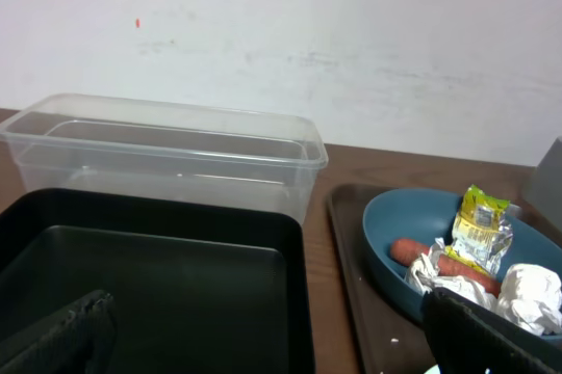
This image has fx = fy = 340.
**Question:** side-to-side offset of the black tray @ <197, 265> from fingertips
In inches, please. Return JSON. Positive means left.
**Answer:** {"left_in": 2.6}

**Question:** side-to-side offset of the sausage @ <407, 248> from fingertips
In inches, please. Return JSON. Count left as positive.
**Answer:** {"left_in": -5.5}

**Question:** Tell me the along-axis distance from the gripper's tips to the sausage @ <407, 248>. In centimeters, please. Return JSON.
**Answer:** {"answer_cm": 20.7}

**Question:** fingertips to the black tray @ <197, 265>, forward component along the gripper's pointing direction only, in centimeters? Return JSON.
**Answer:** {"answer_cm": 18.6}

